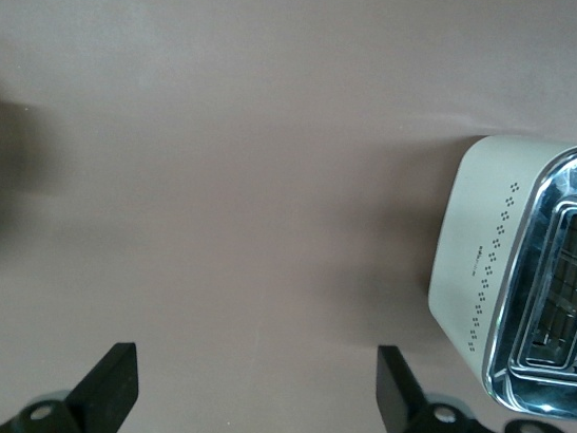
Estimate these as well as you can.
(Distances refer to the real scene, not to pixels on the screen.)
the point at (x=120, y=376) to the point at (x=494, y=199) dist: 36.1 centimetres
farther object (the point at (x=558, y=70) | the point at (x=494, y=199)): the point at (x=558, y=70)
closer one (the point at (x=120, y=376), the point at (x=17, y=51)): the point at (x=120, y=376)
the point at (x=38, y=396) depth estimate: 57.3 centimetres
